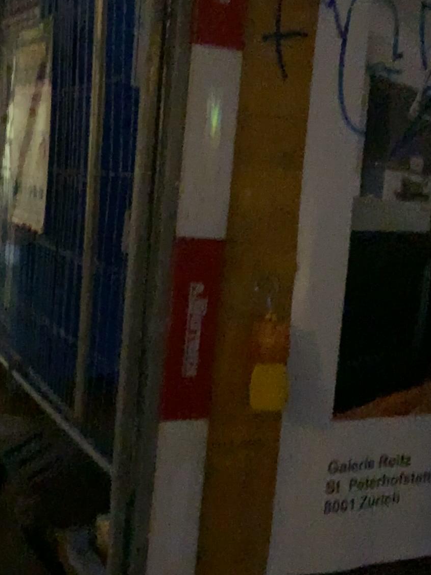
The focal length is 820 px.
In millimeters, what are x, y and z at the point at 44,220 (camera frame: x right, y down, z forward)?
(-688, -271, 3296)

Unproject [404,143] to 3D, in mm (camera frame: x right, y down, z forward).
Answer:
(572, -434, 2447)

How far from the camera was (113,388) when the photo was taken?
2.65 meters

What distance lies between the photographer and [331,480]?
2.49 metres

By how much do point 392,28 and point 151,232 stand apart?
37.1 inches

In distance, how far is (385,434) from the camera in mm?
2561

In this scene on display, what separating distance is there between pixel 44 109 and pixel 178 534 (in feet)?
5.67

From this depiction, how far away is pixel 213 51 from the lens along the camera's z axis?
2.10m

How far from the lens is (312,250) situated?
2322 mm

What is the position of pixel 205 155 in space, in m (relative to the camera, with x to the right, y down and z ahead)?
(-0.03, -0.35, 2.14)

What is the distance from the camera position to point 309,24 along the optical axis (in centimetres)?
221

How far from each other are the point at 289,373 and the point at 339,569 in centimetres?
68

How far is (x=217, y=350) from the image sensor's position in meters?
2.26

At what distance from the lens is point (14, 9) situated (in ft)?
13.0

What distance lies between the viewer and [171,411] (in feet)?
7.30
